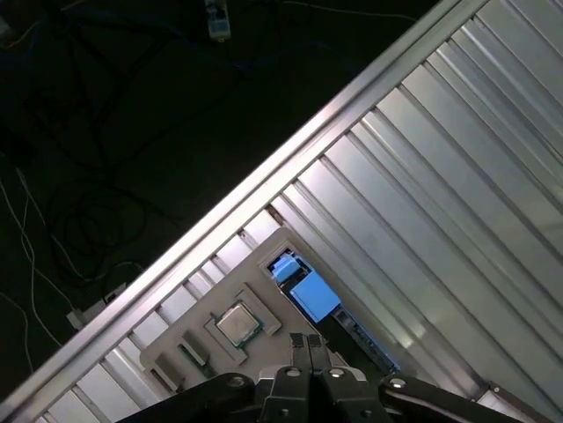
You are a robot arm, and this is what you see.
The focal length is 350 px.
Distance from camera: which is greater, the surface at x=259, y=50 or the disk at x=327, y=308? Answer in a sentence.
Of the pair the surface at x=259, y=50 and the disk at x=327, y=308, the one farther out is the surface at x=259, y=50.
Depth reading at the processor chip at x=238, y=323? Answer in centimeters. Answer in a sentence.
Seen from the camera, the processor chip at x=238, y=323 lies at a depth of 35.0 cm.
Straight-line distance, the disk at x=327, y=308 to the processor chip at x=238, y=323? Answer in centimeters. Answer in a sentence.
A straight line from the disk at x=327, y=308 to the processor chip at x=238, y=323 would be 16.1 cm long.
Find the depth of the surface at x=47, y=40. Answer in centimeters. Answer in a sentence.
Seen from the camera, the surface at x=47, y=40 lies at a depth of 118.7 cm.
